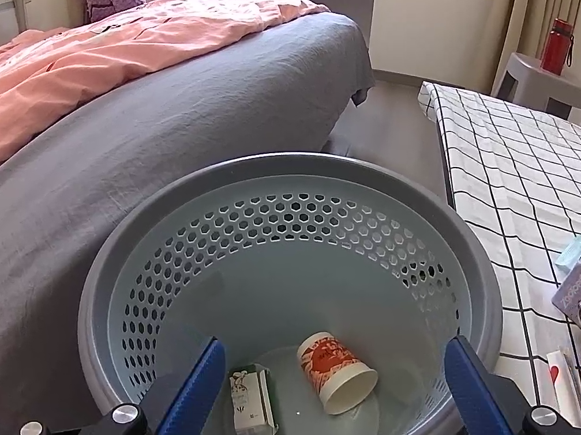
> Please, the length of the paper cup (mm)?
97 mm
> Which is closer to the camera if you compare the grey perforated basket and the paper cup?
The grey perforated basket
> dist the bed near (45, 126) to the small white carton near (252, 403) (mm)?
406 mm
